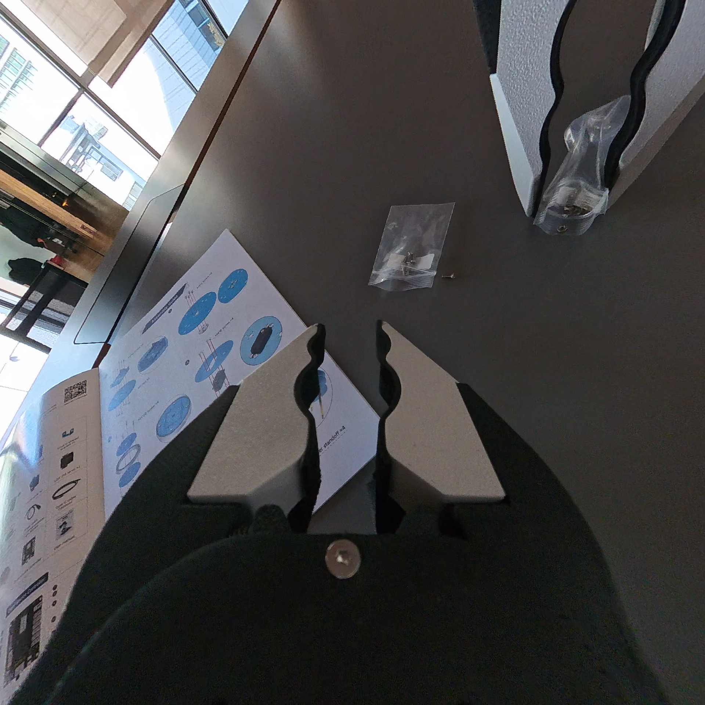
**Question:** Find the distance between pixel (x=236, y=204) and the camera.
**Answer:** ~32.7 centimetres

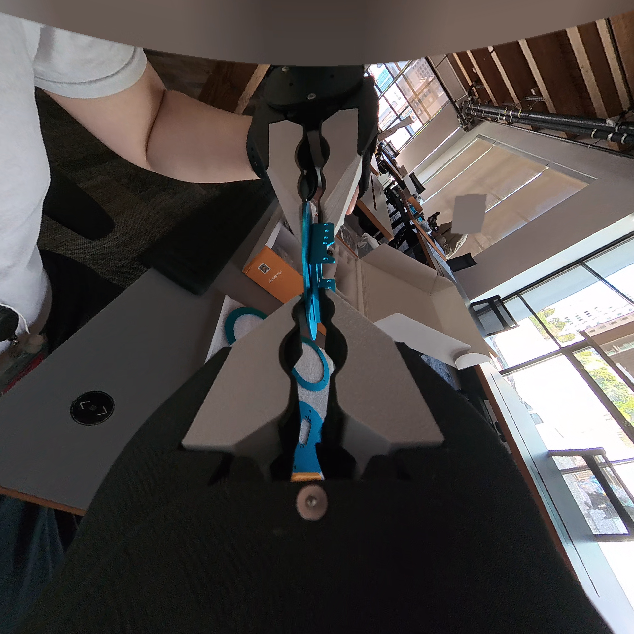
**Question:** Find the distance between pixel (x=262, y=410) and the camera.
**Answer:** ~7.2 centimetres

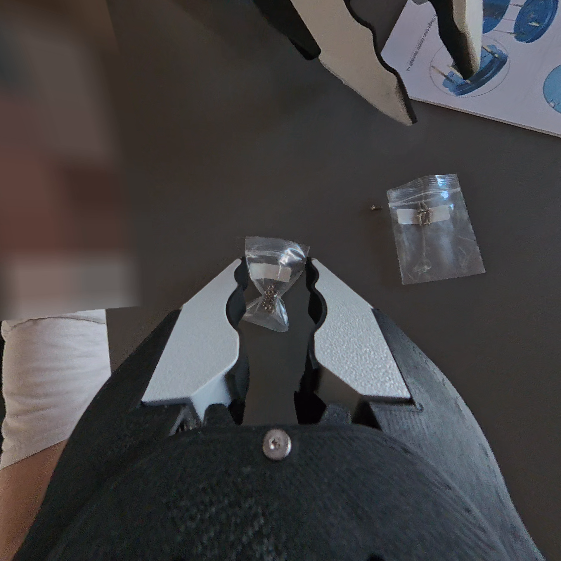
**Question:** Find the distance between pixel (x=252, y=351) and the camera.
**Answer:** ~15.4 centimetres

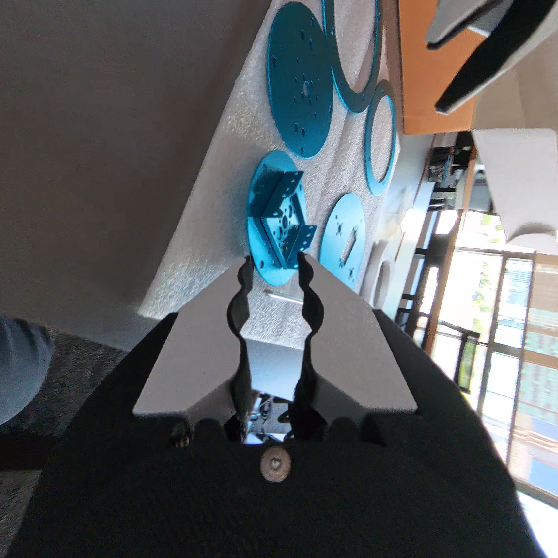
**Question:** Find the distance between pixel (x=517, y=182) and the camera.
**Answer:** ~41.0 centimetres

